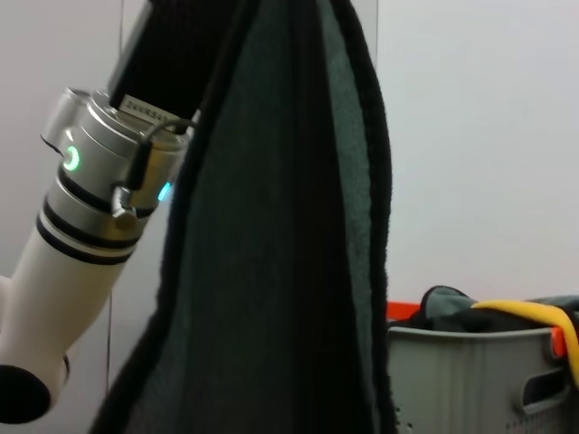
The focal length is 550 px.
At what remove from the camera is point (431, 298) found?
0.669 m

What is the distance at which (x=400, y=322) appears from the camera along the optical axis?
0.696m

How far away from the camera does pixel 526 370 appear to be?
448 millimetres

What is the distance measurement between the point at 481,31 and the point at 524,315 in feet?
1.362

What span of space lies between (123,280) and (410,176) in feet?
1.437

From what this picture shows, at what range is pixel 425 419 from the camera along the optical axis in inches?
16.61

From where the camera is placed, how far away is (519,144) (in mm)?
676

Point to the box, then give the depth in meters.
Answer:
(470,372), 0.411 meters

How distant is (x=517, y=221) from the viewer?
2.179 ft

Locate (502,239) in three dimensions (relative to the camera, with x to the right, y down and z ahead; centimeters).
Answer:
(25.6, 2.5, 68.1)

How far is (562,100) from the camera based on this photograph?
636 millimetres

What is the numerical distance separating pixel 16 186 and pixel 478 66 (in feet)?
1.968

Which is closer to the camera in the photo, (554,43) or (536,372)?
(536,372)

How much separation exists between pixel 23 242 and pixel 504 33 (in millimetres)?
647

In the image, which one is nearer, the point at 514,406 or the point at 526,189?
the point at 514,406

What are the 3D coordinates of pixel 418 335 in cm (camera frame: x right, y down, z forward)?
(9.4, 8.9, 42.1)

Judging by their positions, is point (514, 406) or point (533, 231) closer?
point (514, 406)

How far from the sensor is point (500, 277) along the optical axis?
2.223ft
